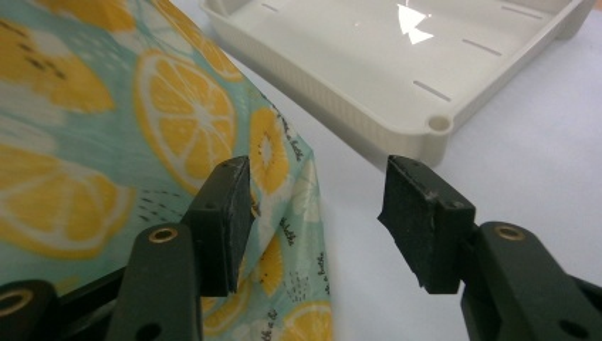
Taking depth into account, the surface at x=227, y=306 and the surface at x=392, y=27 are 28.4 centimeters apart.
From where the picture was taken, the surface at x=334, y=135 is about 25.3 centimeters away.
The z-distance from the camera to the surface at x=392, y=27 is 30.2 centimeters.
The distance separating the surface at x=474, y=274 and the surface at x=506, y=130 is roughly 19.1 centimeters.
